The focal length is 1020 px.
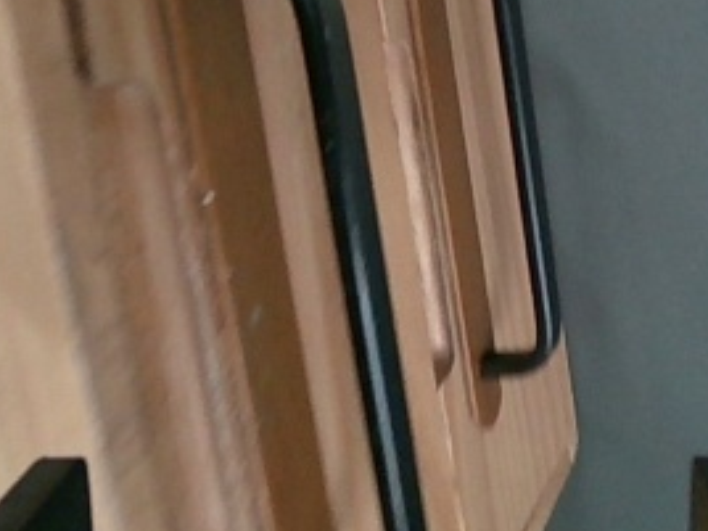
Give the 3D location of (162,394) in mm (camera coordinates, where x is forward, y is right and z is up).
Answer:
(218, -39, -26)

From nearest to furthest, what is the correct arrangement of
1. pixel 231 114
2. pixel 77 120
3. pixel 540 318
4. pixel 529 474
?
pixel 77 120 < pixel 231 114 < pixel 540 318 < pixel 529 474

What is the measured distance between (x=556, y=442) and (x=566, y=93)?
0.551 ft

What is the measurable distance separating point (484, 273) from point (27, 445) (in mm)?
226

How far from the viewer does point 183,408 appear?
223mm

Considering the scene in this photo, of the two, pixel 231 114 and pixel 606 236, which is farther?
pixel 606 236

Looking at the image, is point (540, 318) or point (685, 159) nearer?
point (540, 318)

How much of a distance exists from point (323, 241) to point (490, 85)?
174 millimetres

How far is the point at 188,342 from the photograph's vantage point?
226 millimetres

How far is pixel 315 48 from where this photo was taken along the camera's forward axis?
0.220 meters

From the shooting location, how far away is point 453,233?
376 millimetres

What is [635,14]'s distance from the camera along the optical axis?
459mm

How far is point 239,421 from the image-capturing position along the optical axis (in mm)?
240

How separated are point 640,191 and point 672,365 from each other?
0.090 metres

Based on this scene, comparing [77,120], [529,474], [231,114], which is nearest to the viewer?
[77,120]

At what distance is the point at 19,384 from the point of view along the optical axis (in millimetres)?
204

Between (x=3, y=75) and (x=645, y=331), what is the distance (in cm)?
39.1

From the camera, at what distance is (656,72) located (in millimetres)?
463

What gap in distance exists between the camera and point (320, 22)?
0.717ft

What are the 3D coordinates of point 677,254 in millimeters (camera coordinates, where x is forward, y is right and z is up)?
(488, 158, 5)

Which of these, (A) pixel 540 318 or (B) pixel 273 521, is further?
(A) pixel 540 318

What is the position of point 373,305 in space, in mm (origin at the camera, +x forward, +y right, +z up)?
(236, 5, -8)

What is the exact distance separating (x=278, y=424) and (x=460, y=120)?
0.556ft
